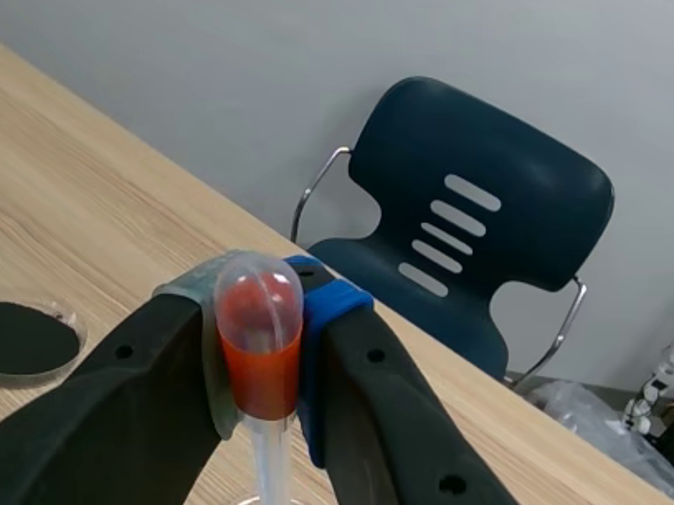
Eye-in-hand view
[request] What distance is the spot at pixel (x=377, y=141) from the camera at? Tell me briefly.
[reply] 3.8 feet.
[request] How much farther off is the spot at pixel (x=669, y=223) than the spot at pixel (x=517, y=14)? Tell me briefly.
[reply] About 1.1 feet further away.
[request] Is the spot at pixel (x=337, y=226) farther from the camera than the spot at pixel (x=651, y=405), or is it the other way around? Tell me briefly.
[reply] the spot at pixel (x=651, y=405)
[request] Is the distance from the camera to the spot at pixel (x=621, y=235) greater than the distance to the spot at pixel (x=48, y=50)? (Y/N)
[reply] Y
